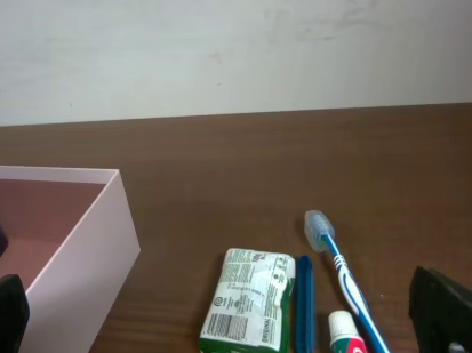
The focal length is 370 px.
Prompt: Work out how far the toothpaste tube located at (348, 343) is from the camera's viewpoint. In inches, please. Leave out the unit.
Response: 9.0

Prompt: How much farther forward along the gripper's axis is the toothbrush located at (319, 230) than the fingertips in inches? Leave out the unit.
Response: 7.8

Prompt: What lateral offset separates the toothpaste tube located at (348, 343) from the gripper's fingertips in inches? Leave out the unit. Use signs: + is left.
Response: -3.5

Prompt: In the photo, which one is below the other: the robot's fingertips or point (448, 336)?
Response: point (448, 336)

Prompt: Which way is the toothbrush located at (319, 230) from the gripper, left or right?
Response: right

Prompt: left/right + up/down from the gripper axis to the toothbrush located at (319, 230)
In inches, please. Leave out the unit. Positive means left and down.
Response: -3.9, 4.8

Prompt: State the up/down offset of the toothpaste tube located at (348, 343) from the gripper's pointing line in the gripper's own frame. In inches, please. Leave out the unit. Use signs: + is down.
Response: 5.1

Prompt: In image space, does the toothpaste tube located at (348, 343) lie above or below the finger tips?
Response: below

